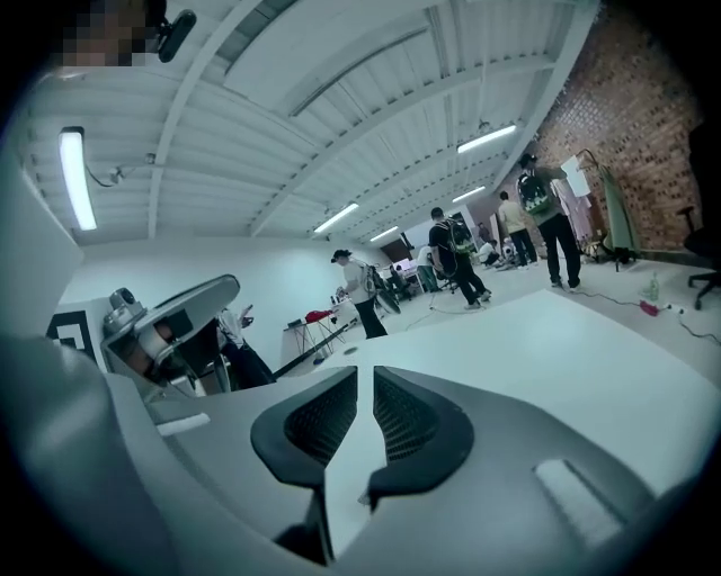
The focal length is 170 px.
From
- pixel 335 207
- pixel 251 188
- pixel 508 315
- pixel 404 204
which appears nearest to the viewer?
pixel 508 315

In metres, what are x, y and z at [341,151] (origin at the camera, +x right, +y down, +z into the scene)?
(-0.266, -1.743, 1.882)

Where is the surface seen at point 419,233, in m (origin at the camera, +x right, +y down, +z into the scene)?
(1.704, -1.500, 4.771)

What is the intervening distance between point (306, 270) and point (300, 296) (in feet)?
2.252

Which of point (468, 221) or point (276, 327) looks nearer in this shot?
point (276, 327)

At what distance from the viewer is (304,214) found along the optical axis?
3.347 metres

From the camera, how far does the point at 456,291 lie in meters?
3.602

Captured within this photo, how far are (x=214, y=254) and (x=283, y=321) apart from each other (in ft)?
5.752

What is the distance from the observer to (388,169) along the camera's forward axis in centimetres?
294.1

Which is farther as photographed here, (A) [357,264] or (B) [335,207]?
(B) [335,207]

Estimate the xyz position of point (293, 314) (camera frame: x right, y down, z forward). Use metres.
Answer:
(-1.398, 0.624, 3.277)

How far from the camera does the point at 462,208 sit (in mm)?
4568

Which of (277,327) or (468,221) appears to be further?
(468,221)

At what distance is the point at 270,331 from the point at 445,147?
488.6 centimetres

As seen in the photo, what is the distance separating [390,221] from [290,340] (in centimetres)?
417.6

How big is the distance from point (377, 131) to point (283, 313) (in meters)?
3.377

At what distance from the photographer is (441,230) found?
2.264 meters

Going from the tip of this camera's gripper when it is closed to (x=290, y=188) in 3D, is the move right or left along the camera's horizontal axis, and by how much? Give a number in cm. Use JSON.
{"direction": "left", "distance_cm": 111.7}

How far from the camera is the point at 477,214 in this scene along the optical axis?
4611 millimetres

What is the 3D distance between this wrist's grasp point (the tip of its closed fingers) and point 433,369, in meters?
0.335

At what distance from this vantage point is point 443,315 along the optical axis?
2720 mm

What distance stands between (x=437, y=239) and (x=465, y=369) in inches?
92.22

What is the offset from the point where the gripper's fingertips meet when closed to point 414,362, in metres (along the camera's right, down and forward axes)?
(0.145, 0.159, 0.312)

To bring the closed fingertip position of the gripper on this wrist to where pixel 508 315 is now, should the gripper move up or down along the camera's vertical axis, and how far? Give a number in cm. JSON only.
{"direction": "down", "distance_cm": 3.7}

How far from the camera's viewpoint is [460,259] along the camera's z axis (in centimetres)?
235.1

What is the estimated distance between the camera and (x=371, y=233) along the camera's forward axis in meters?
5.023

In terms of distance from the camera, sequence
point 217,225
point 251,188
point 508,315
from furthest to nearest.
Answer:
point 217,225 > point 251,188 > point 508,315
